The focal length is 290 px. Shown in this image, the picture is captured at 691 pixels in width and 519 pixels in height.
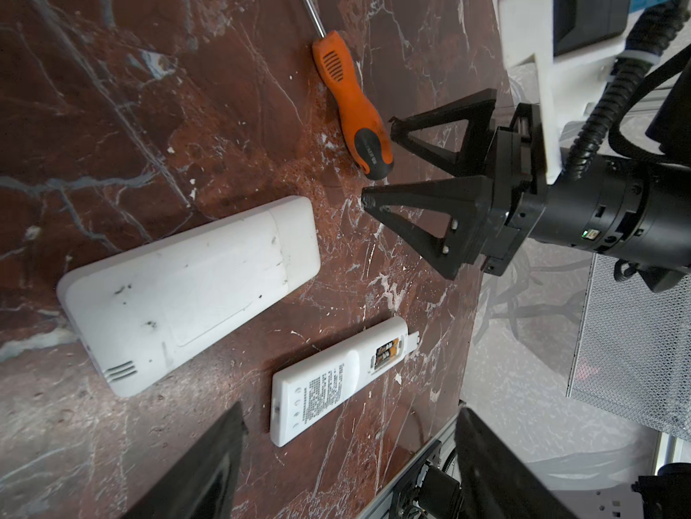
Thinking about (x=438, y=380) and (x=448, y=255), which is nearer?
(x=448, y=255)

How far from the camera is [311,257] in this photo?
20.0 cm

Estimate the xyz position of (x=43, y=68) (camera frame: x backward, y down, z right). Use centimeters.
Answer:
(-10.2, -6.2, -10.5)

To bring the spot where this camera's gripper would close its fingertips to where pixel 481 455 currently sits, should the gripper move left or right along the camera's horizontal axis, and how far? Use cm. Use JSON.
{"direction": "right", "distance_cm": 3.5}

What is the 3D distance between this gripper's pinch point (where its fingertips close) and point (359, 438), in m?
0.27

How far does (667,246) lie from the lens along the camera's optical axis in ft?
0.54

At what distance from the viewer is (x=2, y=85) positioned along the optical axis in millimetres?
96

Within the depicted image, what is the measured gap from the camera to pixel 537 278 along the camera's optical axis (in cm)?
71.6

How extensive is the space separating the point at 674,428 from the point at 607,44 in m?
0.75

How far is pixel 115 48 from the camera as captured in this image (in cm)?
11.6

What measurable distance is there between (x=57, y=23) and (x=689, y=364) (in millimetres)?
903

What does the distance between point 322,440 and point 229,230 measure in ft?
0.71

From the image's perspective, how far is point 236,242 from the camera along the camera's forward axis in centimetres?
15.2

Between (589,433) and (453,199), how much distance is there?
0.77 meters

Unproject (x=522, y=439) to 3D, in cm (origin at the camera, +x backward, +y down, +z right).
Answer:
(-69.7, 40.5, 42.7)

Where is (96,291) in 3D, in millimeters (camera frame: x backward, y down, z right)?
(-110, 11, -93)

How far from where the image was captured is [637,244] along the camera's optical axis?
0.557 ft

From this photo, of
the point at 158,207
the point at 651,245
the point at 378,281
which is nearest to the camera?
the point at 158,207

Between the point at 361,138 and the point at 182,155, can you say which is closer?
the point at 182,155

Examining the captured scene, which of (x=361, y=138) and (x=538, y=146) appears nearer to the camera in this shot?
(x=538, y=146)

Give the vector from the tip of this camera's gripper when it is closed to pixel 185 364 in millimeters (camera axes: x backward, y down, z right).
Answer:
(-65, 3, -87)

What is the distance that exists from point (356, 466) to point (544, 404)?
57.9 centimetres

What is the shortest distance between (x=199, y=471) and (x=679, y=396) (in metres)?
0.84

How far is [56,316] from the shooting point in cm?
11.6

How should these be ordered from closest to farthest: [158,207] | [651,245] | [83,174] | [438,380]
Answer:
[83,174] < [158,207] < [651,245] < [438,380]

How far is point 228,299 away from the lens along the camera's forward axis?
0.15 meters

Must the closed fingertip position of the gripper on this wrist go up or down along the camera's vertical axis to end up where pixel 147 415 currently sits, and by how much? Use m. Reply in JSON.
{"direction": "down", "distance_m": 0.023}
